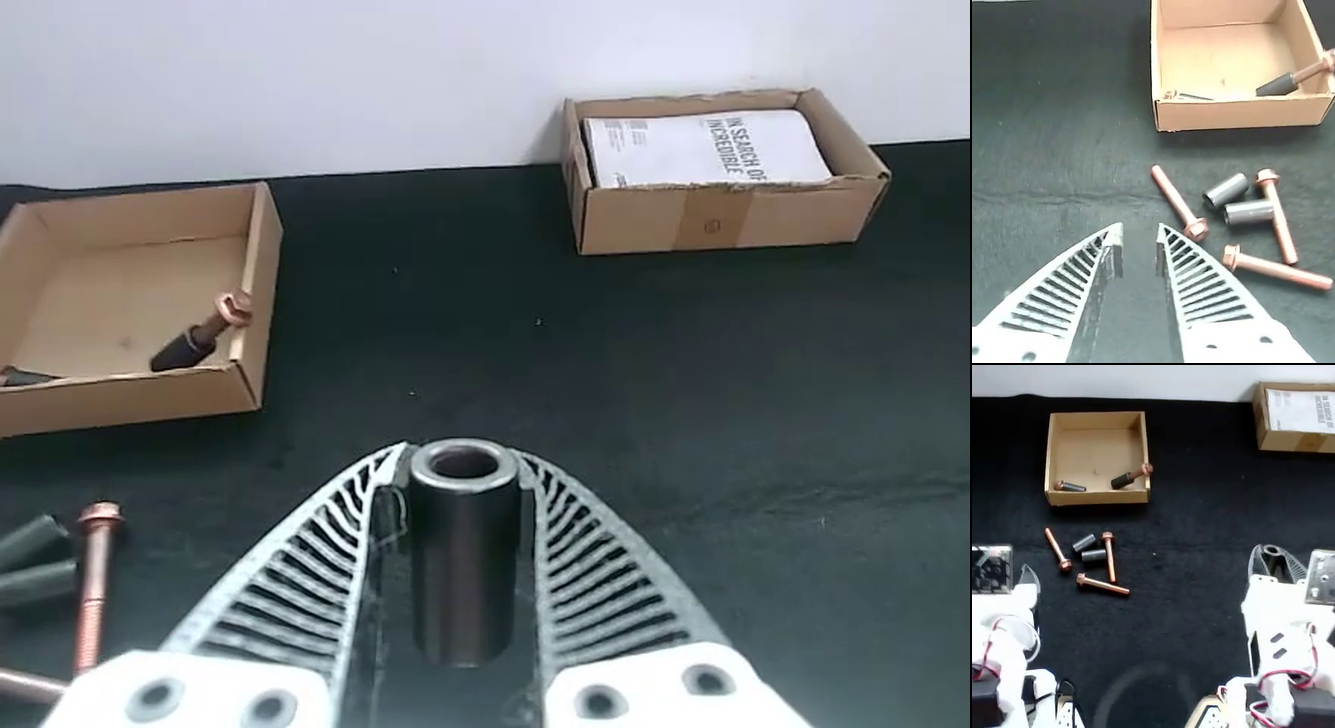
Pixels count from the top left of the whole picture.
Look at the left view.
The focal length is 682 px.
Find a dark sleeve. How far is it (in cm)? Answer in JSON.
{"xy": [459, 568], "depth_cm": 11.8}
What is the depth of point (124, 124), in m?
0.464
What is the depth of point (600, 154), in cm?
44.9
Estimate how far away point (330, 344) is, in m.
0.390
